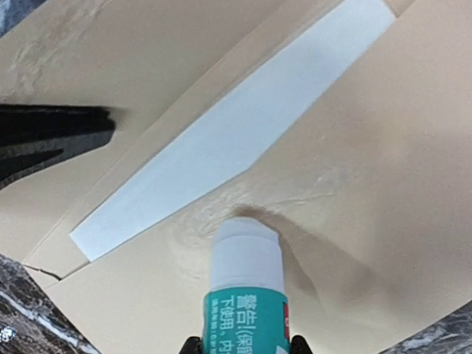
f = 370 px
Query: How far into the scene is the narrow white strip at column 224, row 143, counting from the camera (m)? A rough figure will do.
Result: Looks like 0.10 meters.
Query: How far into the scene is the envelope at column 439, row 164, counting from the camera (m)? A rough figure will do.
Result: Looks like 0.09 meters.
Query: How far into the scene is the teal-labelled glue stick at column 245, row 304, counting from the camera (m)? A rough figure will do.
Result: Looks like 0.08 meters.
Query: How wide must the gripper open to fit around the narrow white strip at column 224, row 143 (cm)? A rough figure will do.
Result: That'd be about 2 centimeters.
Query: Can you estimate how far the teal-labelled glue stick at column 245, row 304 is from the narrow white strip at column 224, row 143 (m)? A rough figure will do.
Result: About 0.05 meters apart.
